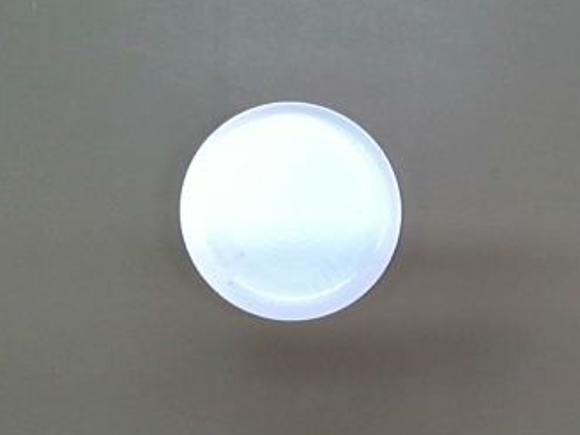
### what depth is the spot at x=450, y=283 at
About 595 mm

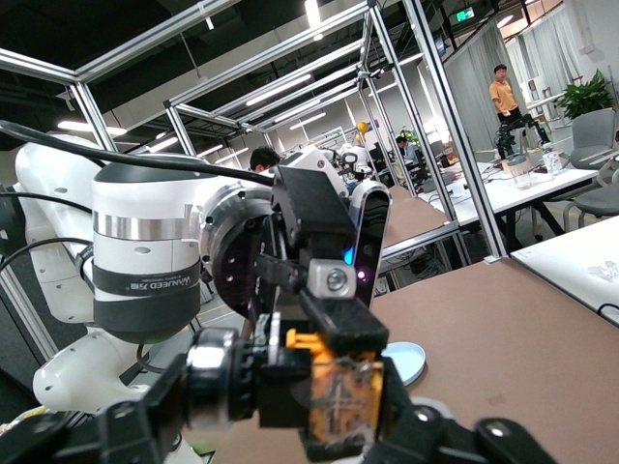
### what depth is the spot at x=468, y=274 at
About 1269 mm

